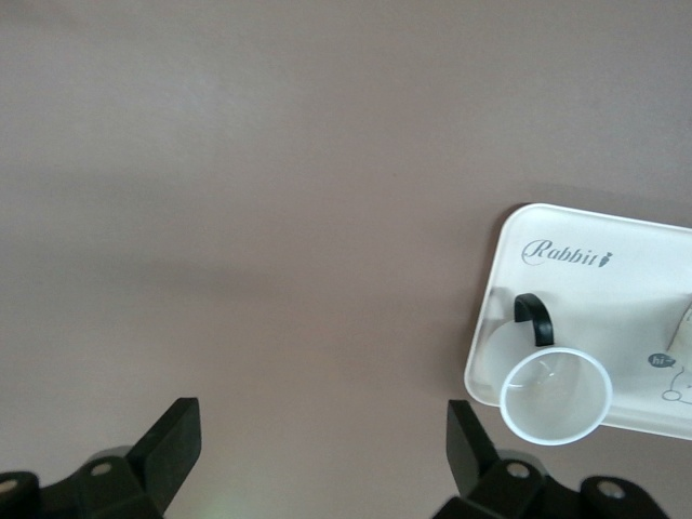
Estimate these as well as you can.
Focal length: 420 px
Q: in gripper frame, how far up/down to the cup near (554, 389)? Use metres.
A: down 0.092
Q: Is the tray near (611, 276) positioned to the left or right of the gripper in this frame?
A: right
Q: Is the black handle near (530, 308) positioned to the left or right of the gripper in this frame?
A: right
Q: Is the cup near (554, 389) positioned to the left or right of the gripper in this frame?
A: right
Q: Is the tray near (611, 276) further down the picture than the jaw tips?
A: no
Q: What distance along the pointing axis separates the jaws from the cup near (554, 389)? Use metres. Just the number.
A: 0.263
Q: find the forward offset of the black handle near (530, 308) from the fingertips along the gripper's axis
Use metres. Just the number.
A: 0.209
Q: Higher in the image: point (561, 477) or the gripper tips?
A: the gripper tips
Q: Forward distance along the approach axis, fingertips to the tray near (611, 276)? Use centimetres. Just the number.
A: 26.1
